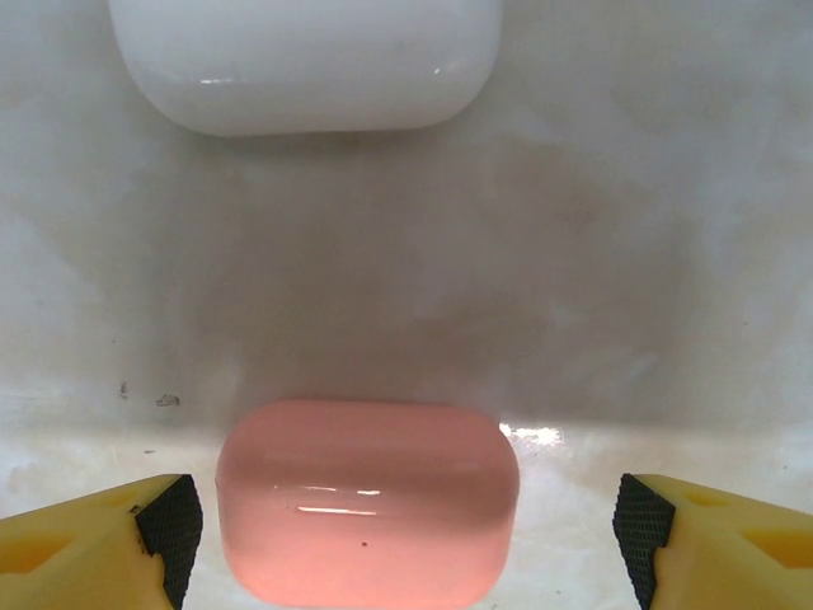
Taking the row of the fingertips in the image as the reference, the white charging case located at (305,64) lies above it.
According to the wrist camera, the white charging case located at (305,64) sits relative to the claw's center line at 73 millimetres up.
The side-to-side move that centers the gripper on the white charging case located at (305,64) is 15 millimetres to the left.
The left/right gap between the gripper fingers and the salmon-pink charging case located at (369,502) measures 7 millimetres to the left.
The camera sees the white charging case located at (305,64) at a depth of 72 millimetres.
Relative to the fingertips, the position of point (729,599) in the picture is lower.
